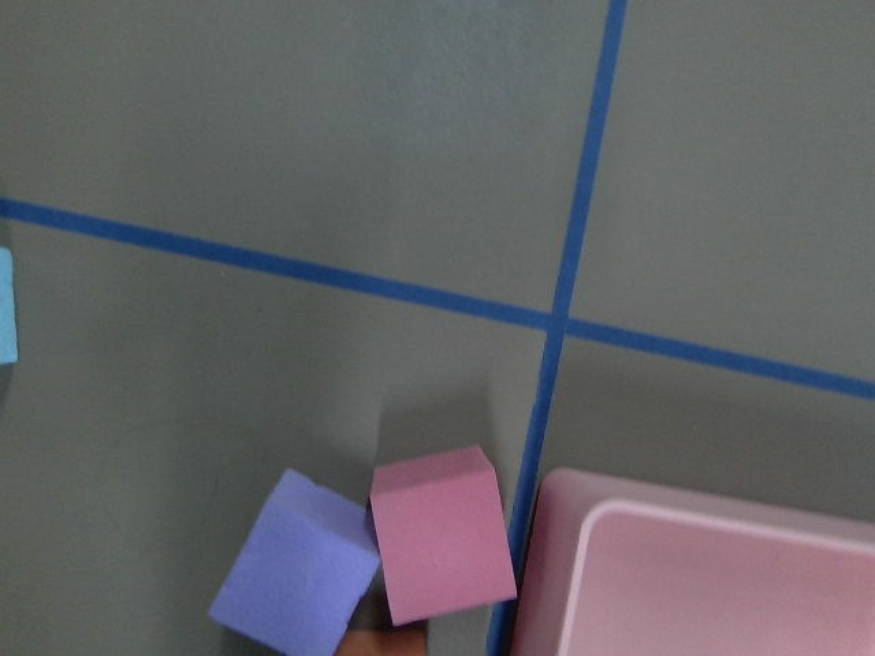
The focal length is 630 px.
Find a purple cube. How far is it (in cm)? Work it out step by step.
Position in the image: (302, 573)
Opposite edges: (246, 541), (359, 599)
Apparent size = √((359 − 246)² + (599 − 541)²) = 127 px
Physical size ≈ 6.0 cm
Depth = focal length × physical size / apparent size = 630 × 6.0 / 127 = 29.8 cm
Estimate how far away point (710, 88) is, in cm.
37.1
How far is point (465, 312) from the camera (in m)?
0.359
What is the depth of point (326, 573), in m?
0.295
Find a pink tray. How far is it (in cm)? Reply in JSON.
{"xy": [639, 567], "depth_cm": 36.0}
